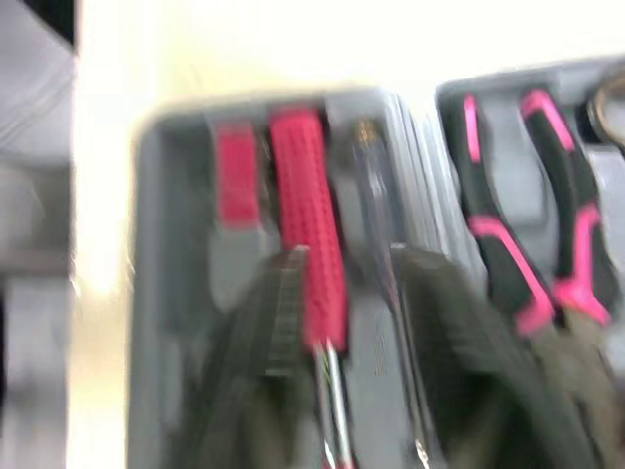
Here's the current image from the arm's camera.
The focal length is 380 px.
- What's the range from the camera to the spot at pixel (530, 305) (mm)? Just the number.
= 132
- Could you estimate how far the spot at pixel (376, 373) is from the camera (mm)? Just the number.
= 136
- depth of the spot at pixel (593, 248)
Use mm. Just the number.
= 136
